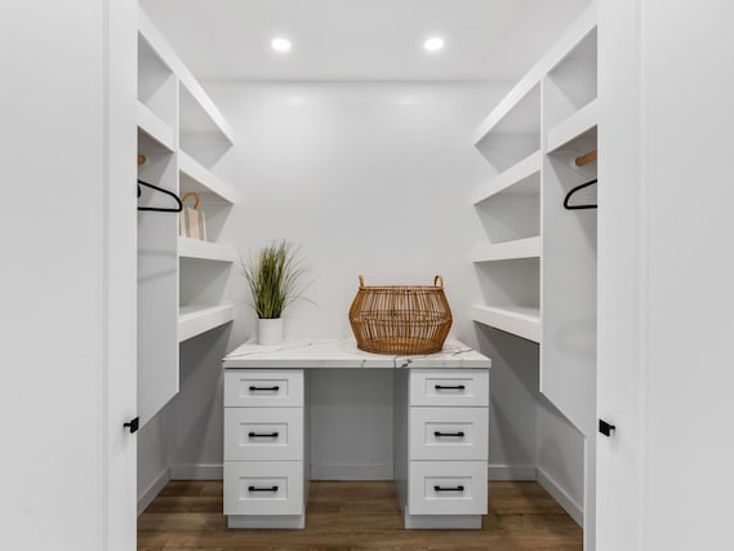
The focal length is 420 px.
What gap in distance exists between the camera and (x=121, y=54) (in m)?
0.87

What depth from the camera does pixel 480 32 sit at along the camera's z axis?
6.82 ft

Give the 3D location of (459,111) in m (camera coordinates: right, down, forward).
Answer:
(0.57, -1.01, 2.60)

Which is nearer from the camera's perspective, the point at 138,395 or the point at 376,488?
the point at 138,395

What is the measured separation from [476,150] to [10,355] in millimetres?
2519

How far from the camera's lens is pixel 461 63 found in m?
2.38

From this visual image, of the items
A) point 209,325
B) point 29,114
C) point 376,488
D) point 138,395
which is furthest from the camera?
point 376,488

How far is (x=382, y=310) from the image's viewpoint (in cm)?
220

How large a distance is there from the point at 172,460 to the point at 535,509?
2099 millimetres

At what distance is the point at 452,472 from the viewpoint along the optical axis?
2.01 meters

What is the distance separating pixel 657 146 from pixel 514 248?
4.16 ft

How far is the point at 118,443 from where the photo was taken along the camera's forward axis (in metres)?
0.84

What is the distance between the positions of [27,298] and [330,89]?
7.59 ft

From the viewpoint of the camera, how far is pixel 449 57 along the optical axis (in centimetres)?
231

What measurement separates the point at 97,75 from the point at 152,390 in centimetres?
120

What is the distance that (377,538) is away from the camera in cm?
197

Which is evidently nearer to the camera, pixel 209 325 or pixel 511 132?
pixel 209 325

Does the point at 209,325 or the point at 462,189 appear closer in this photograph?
the point at 209,325

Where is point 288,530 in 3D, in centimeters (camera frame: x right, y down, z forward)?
(-38, 124, 201)

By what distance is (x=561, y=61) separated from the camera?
5.09ft

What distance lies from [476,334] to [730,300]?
2.04 meters

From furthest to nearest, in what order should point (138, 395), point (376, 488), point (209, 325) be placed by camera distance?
point (376, 488), point (209, 325), point (138, 395)

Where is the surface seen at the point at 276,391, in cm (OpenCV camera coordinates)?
(-44, 56, 200)
